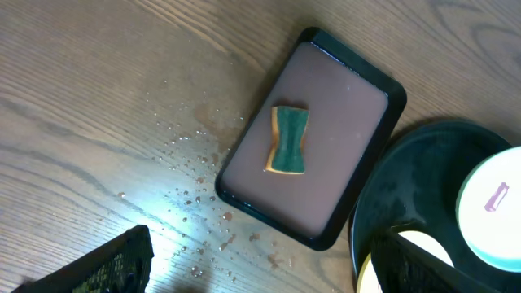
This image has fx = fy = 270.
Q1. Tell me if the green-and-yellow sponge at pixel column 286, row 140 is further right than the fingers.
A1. Yes.

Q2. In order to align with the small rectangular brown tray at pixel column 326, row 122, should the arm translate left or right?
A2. right

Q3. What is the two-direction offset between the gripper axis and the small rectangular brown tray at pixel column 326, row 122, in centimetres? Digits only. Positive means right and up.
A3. 9.8, -7.2

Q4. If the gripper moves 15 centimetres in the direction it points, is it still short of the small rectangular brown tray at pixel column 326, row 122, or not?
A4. Yes.

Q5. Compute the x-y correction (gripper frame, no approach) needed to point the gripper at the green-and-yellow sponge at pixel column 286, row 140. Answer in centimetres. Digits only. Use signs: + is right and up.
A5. 3.4, -8.2

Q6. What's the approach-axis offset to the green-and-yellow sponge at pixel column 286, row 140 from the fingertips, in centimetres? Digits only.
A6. 26.4

